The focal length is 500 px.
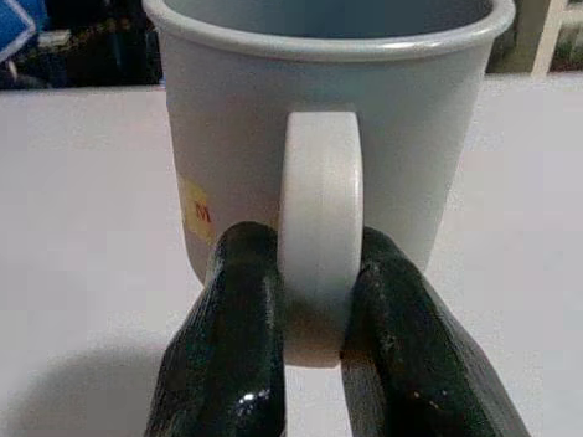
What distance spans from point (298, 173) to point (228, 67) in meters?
0.029

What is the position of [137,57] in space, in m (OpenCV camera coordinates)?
(-0.265, -0.276, 0.844)

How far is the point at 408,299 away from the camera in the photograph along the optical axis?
0.070 metres

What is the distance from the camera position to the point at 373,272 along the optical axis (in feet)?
0.250

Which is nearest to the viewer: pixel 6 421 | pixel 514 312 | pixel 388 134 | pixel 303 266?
pixel 303 266

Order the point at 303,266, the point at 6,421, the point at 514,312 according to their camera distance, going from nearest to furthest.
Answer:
the point at 303,266 < the point at 6,421 < the point at 514,312

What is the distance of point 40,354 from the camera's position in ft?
0.763

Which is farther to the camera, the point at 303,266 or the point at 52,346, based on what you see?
the point at 52,346

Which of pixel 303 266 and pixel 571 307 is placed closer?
pixel 303 266

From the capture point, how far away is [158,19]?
10.5 centimetres

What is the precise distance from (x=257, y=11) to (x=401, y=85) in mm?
79

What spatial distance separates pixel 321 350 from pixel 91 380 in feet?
0.568

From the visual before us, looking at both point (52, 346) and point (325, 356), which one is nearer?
point (325, 356)

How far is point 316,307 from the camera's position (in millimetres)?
78

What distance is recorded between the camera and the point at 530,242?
0.298m

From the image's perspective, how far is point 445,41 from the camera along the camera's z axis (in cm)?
9.2

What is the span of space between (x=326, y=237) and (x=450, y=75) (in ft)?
0.154

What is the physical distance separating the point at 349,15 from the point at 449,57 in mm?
70

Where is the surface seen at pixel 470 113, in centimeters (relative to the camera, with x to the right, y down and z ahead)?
(4.2, -2.5, 12.1)

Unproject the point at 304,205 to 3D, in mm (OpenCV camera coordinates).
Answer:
(2, -2, 76)

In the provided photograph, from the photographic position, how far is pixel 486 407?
0.200ft

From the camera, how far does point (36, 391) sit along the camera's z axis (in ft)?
0.706

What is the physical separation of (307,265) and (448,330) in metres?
0.021
